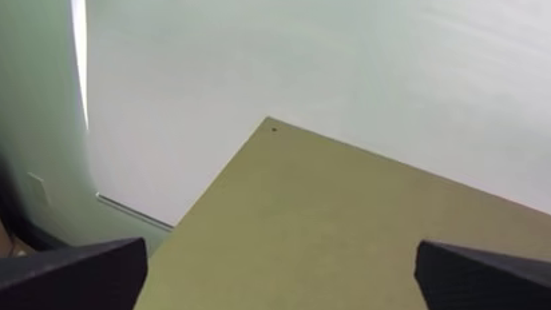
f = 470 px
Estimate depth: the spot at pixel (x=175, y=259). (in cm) Roughly 50.0 centimetres
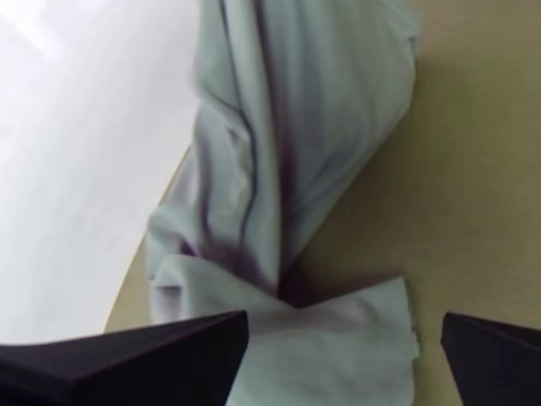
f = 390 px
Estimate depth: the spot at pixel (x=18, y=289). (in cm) Roughly 39.0 centimetres
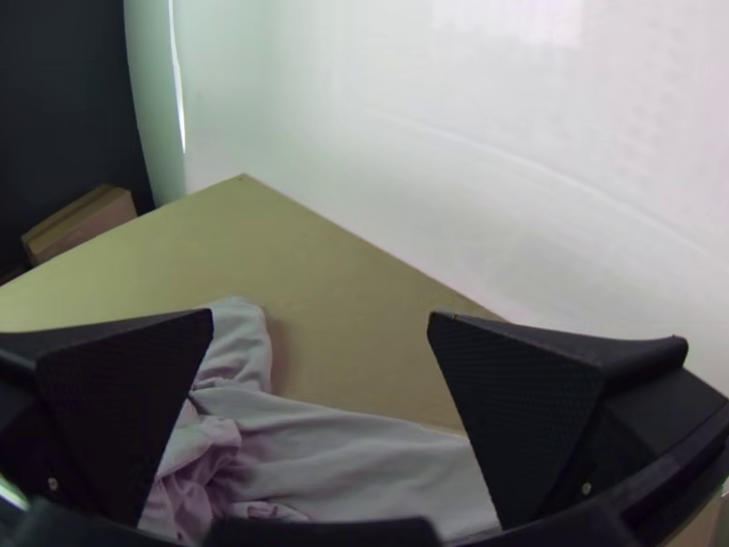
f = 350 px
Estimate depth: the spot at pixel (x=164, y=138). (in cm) Roughly 109.1 centimetres
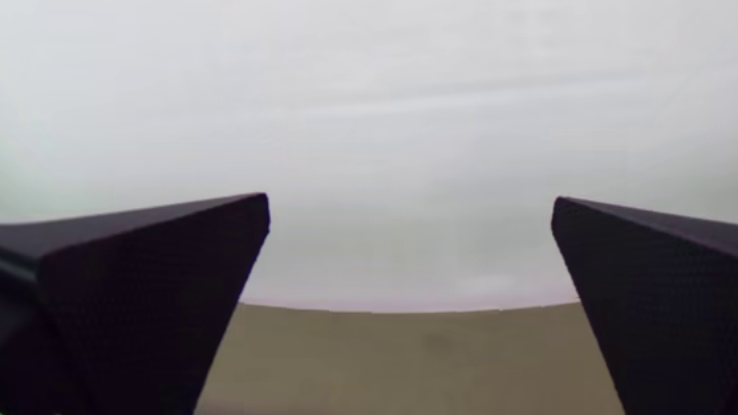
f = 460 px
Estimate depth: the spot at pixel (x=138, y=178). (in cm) Roughly 50.2 centimetres
